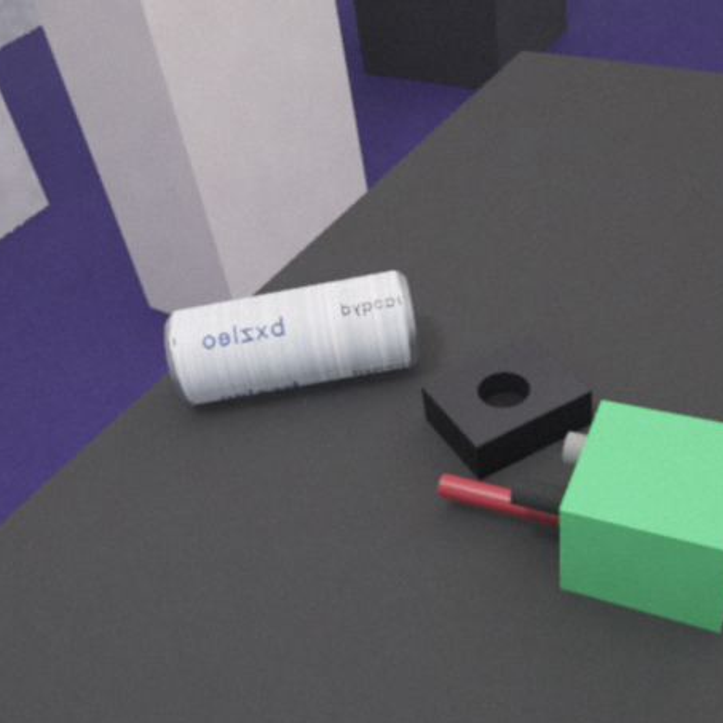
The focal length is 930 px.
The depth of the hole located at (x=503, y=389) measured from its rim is 1.4 cm.
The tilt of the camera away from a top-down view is 50 degrees.
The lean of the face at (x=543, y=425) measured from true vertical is 1 degree.
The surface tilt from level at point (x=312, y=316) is 30 degrees.
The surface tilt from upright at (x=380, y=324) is 36 degrees.
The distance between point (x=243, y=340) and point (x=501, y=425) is 14.4 cm.
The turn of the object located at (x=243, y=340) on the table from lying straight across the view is 5 degrees.
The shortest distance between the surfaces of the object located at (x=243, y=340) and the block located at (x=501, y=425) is 2.6 cm.
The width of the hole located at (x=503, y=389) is 2.6 cm.
